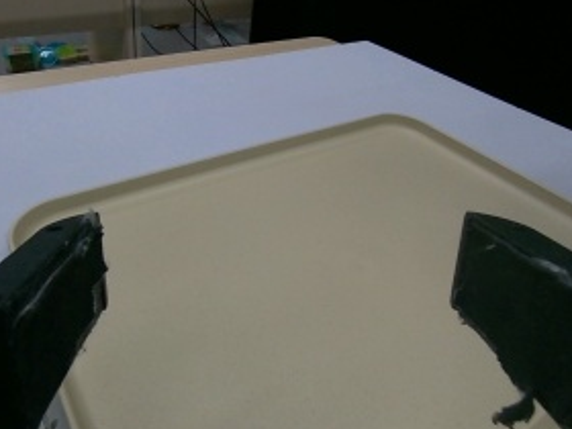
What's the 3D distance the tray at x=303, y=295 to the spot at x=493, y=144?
Close to 0.299m.
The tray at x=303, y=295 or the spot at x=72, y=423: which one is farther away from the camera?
The tray at x=303, y=295 is further away.
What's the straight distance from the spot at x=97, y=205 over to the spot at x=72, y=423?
About 0.156m.
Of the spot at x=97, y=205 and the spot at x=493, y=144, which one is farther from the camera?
The more distant is the spot at x=493, y=144.
